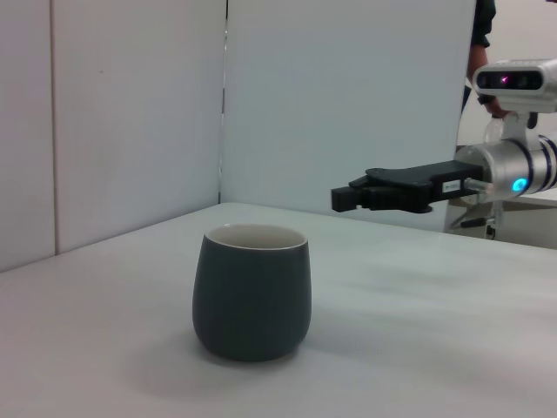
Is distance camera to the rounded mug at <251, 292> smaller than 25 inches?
yes
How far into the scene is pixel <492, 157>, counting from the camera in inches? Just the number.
17.7
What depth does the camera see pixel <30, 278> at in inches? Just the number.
21.3
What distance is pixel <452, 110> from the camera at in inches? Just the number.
31.8
